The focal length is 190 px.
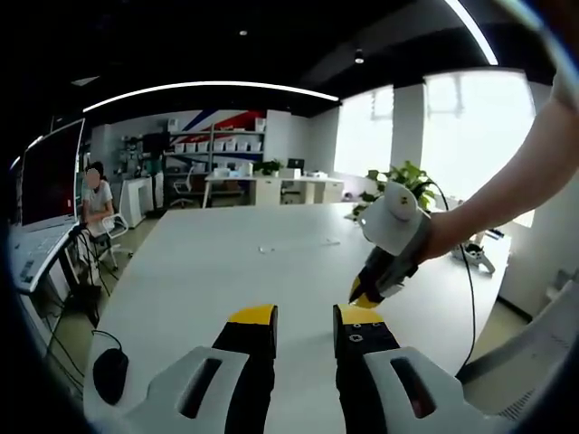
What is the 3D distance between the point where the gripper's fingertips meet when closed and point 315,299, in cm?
30.8

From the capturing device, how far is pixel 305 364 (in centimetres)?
23.9

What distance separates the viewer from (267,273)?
0.49m

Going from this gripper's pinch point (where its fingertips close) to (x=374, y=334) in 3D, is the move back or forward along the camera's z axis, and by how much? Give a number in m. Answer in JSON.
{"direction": "back", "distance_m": 0.050}

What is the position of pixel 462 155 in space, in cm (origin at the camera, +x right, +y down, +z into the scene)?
(198.2, -80.2, 166.7)

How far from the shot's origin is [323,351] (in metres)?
0.27

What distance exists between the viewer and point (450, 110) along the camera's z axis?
1674 mm

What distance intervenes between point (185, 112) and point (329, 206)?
18.111 ft

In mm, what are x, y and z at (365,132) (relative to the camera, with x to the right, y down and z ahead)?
(1227, -1754, 3407)

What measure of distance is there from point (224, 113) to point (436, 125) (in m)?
5.29

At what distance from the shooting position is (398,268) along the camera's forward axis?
222 millimetres

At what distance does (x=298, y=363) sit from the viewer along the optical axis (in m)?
0.24

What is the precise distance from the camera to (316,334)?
0.30 metres

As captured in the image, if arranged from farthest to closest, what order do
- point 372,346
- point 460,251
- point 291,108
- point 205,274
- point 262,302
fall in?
point 291,108 > point 460,251 > point 205,274 > point 262,302 > point 372,346

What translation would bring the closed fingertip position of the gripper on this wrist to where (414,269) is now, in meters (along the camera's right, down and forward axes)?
(0.149, 0.015, 0.091)

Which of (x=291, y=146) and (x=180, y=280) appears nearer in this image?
(x=180, y=280)

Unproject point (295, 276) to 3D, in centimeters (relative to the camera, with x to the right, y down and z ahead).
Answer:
(-2.2, 14.7, 48.9)

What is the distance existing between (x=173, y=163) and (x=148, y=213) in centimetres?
210.7

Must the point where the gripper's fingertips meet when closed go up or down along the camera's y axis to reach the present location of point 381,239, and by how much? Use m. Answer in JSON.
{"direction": "up", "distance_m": 0.028}

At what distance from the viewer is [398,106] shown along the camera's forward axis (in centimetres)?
242.8

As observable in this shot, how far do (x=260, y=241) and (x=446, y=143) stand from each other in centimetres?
259.7

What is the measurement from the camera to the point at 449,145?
1.82 meters

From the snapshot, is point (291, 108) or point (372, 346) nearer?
point (372, 346)

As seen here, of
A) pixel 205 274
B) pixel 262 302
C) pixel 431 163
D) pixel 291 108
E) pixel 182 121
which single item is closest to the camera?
pixel 262 302

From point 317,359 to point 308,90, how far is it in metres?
4.57

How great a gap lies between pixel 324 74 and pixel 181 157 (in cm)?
430.6
